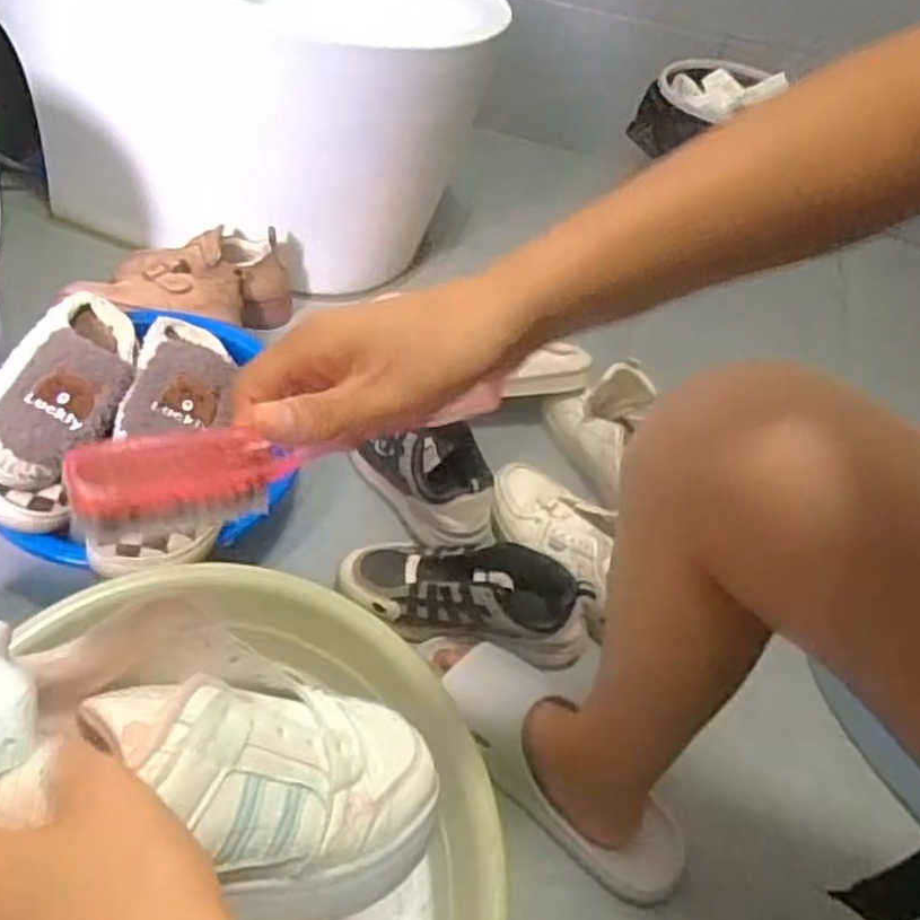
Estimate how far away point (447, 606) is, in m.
0.762
